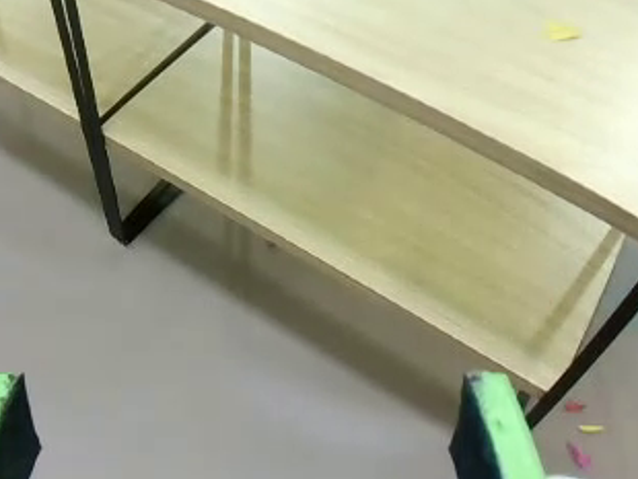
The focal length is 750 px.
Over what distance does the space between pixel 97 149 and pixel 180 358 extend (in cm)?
19.9

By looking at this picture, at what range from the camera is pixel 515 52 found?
0.393 meters

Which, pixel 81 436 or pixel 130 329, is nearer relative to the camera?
pixel 81 436

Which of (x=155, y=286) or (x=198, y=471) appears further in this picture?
(x=155, y=286)

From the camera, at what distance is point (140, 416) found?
610 mm

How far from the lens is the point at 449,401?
642 mm

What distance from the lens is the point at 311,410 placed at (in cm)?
62.8

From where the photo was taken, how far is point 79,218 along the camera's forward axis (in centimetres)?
71.5

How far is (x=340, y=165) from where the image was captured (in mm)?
572

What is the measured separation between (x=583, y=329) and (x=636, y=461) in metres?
0.206

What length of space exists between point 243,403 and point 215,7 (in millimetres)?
356

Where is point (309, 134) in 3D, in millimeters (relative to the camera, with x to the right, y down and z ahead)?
(-7, -83, 588)

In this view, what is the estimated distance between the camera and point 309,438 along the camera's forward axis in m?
0.613

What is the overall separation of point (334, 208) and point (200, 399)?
8.29 inches

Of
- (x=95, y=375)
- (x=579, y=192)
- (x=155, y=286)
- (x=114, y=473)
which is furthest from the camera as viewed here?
(x=155, y=286)

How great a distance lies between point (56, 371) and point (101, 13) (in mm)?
336

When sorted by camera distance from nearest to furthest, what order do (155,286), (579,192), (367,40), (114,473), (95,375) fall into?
(579,192) < (367,40) < (114,473) < (95,375) < (155,286)

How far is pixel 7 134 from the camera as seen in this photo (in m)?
0.770

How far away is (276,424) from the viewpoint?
2.027 ft

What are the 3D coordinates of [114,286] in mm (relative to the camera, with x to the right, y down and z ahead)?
(-191, 45, 678)

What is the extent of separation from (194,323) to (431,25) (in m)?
0.374

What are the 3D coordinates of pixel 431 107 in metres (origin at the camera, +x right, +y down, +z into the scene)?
(0.056, -0.065, 0.362)

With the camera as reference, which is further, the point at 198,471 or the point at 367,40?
the point at 198,471
